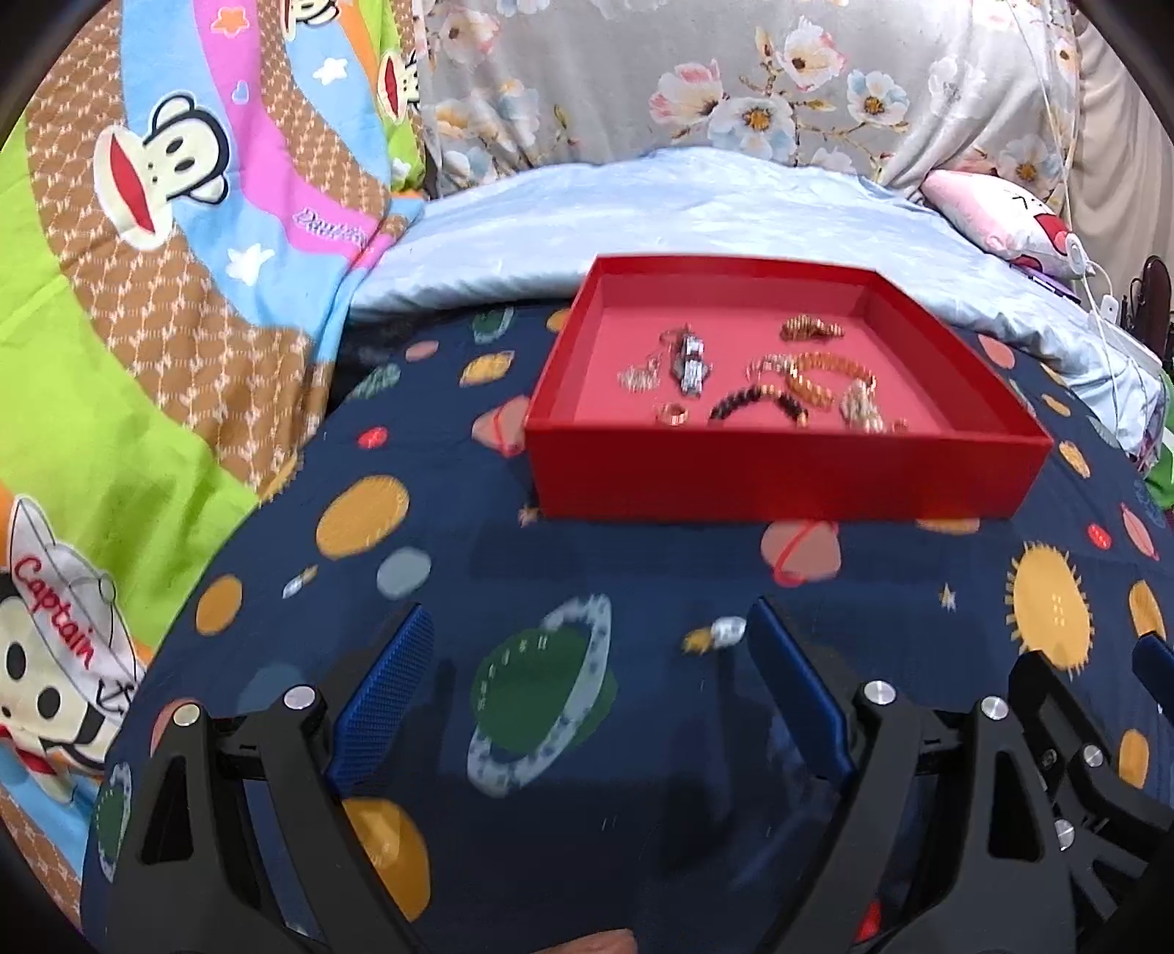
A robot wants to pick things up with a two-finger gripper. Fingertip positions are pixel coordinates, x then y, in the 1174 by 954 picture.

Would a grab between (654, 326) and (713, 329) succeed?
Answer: No

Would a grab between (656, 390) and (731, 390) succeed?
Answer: No

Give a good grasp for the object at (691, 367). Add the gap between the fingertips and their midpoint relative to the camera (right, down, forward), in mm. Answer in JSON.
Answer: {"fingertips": [[659, 360], [720, 363]], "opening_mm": 39, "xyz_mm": [64, -72, 272]}

